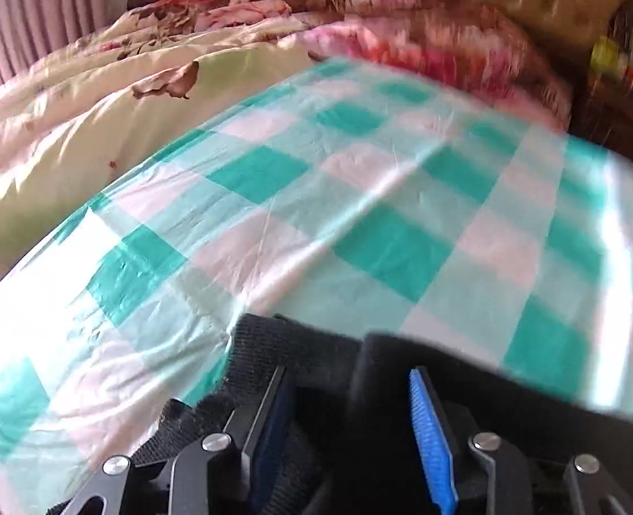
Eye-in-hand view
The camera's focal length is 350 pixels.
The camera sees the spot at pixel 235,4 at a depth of 0.822 meters.
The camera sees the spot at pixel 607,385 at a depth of 0.146 meters.
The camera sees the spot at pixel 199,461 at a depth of 0.066 meters.
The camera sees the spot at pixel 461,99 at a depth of 0.388 meters.
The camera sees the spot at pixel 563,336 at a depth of 0.172 meters.
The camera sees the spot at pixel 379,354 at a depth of 0.125 meters.
